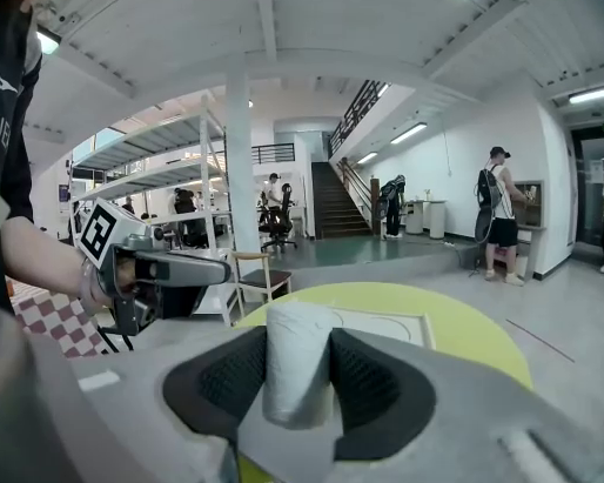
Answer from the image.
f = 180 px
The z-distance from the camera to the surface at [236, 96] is 63 in.
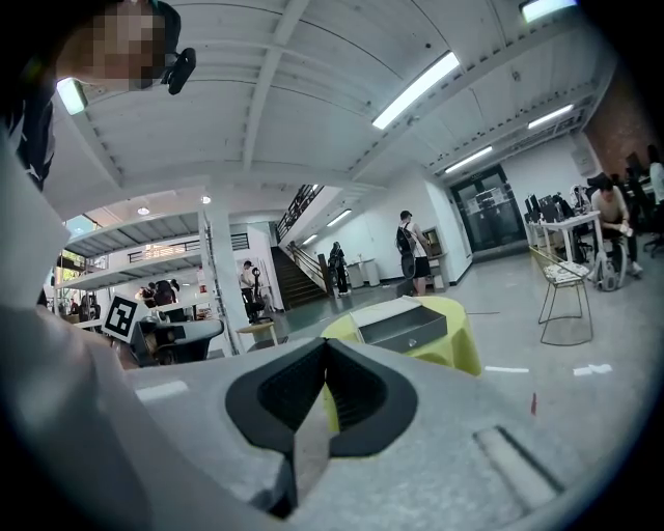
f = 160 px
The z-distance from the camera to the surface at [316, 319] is 99 in.
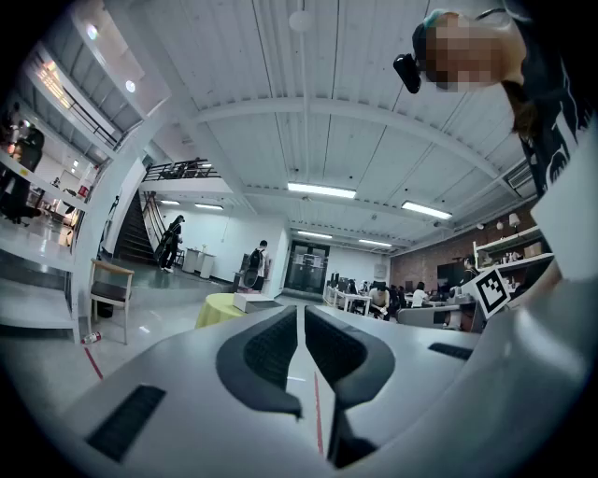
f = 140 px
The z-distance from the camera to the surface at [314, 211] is 165 in.
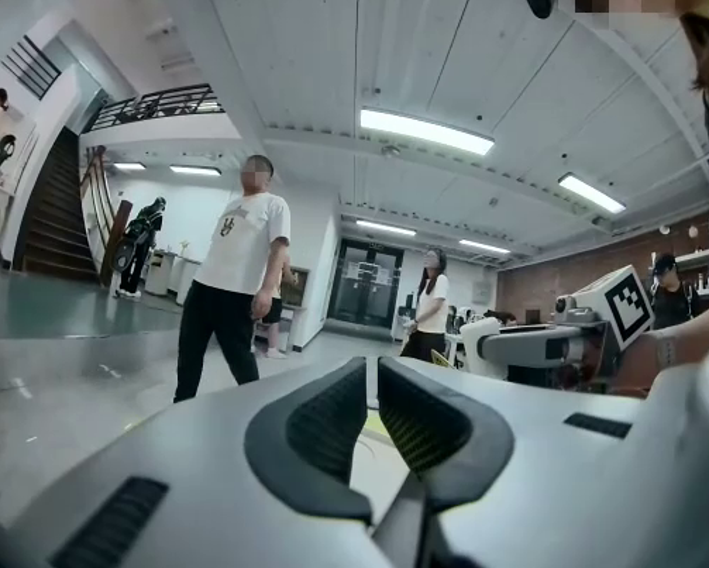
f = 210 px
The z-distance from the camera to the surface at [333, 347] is 155 in.
